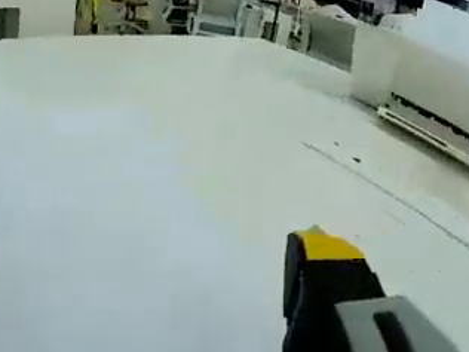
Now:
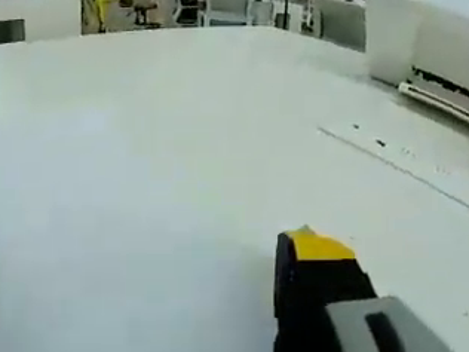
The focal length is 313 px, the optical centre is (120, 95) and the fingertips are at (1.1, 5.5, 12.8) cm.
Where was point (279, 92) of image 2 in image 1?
[271, 109]
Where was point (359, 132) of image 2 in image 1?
[339, 149]
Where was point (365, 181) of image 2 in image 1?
[341, 193]
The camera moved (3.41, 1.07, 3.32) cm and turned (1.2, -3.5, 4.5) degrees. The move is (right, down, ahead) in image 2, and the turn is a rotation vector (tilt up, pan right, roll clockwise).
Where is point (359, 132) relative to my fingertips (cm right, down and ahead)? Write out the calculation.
In image 1: (339, 149)
Lens distortion: too large to triangulate
Depth ≈ 22.7 cm
Right of the camera ≈ 22.2 cm
Down from the camera ≈ 3.5 cm
From the fingertips = (right, down, depth) - fingertips = (22.2, 3.5, 22.7) - (1.1, 5.5, 12.8) = (21.1, -2.0, 9.9) cm
Between the fingers? no
